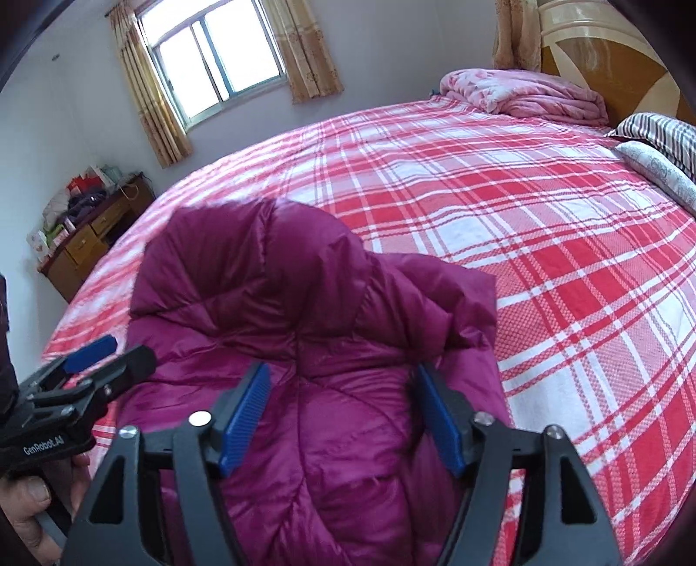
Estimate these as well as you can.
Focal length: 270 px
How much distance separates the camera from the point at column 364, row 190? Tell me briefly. The z-distance from the camera to the point at column 364, row 190 is 34.2 cm.
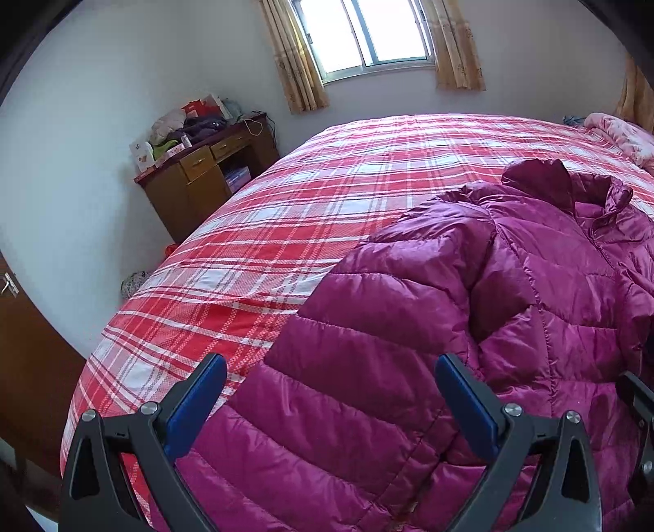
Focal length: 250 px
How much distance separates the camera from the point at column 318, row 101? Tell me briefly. The z-distance from the camera to the point at column 318, row 101 is 167.4 cm.
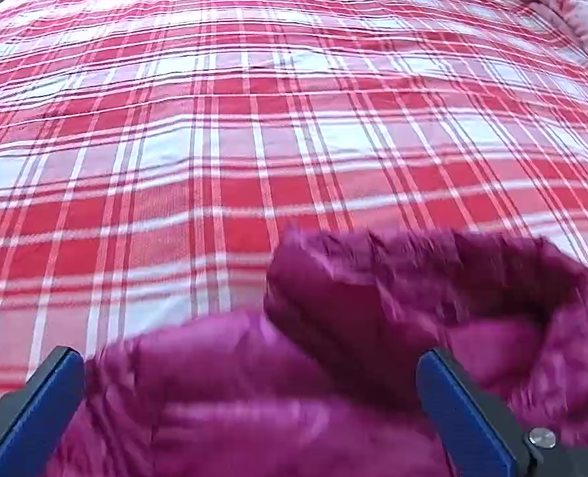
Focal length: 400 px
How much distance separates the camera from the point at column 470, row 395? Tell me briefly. The z-distance from the camera to the point at column 470, row 395 is 8.5 cm.
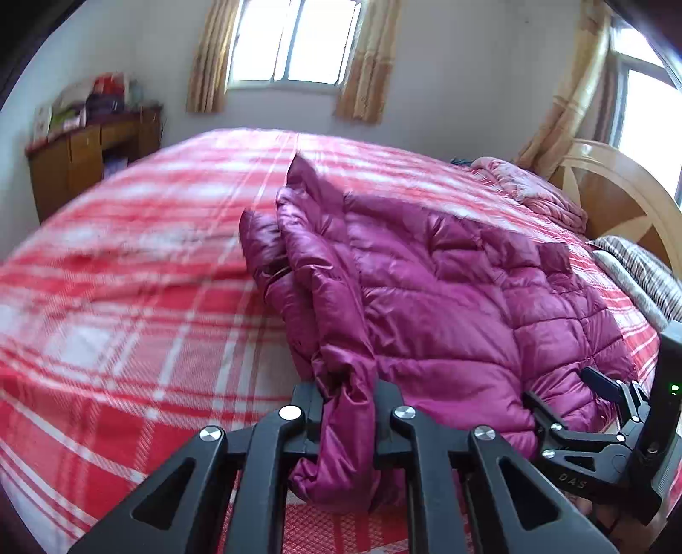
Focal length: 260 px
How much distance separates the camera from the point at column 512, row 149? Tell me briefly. The z-distance from the camera to the point at column 512, row 149 is 167.9 cm.
